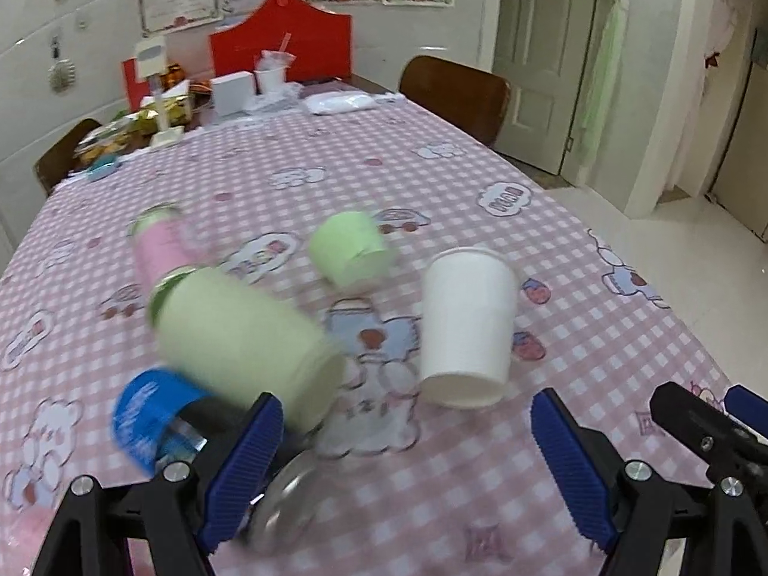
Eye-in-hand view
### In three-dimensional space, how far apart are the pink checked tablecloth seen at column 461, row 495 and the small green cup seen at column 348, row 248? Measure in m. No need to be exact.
0.19

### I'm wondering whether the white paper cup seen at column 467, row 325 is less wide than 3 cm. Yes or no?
no

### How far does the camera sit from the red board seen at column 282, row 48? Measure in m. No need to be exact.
0.72

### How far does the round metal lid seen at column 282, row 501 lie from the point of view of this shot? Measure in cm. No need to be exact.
13

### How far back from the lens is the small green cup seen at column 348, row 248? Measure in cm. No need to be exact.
27

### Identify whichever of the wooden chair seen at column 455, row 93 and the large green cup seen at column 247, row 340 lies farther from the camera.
wooden chair

